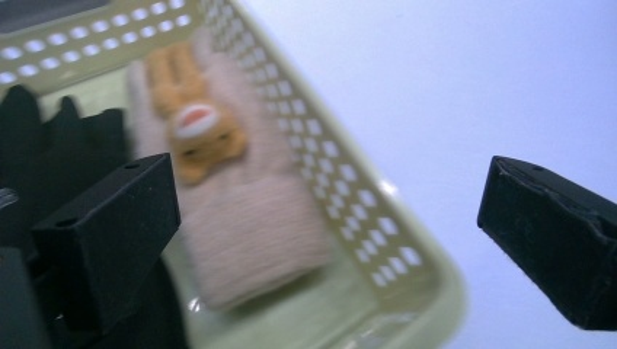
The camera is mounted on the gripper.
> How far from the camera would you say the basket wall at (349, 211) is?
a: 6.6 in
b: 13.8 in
a: 6.6 in
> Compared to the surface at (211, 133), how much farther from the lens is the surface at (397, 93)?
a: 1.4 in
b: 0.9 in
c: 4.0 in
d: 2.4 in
c: 4.0 in
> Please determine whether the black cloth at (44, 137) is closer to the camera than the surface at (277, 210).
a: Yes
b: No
b: No
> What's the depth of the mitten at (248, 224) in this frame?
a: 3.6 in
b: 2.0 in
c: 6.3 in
c: 6.3 in
